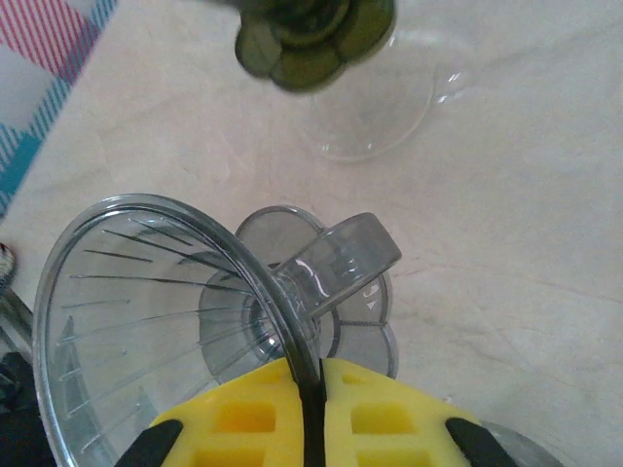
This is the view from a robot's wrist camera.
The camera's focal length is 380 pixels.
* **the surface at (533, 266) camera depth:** 0.225 metres
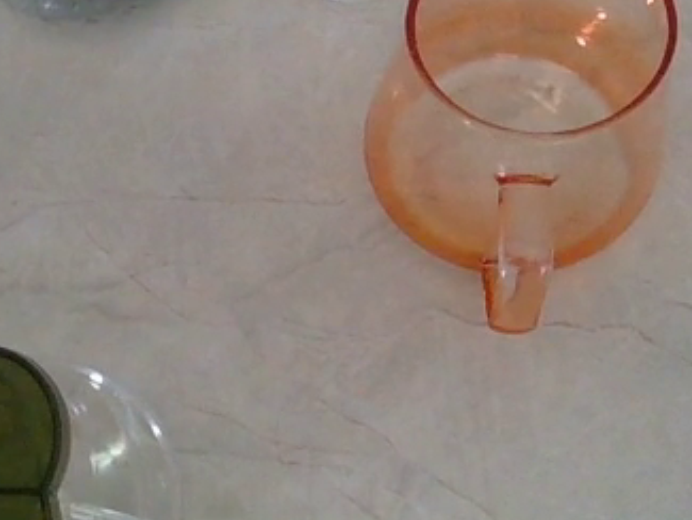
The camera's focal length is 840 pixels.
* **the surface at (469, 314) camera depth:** 0.309 metres
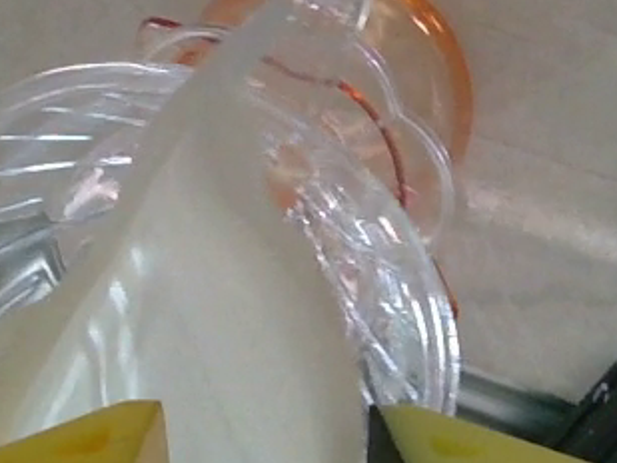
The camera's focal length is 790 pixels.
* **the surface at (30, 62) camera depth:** 0.307 metres
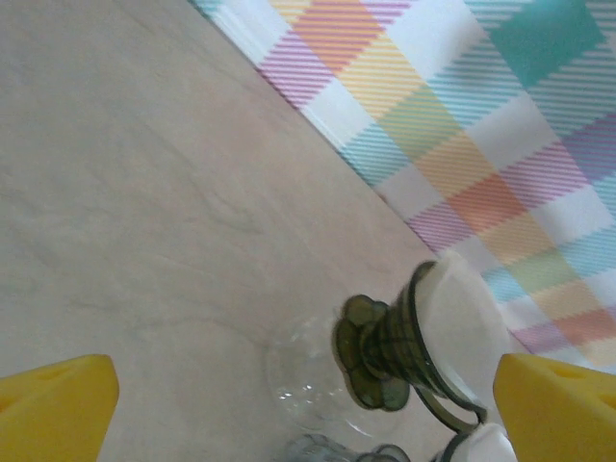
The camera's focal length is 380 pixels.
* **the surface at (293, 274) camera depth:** 0.429 metres
